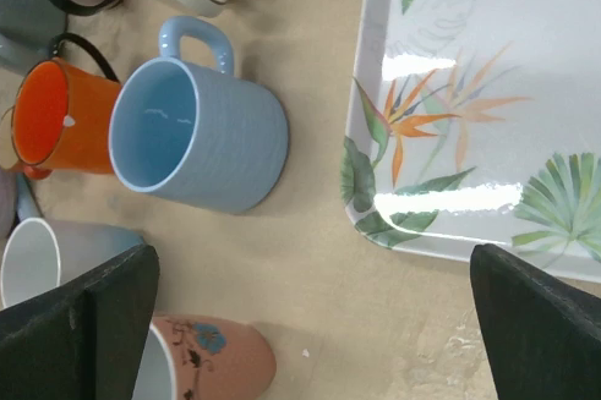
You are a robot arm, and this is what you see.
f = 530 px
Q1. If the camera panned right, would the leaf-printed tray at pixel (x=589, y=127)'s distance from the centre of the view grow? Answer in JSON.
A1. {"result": "no"}

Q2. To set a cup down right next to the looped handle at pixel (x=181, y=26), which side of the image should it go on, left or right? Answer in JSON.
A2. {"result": "left"}

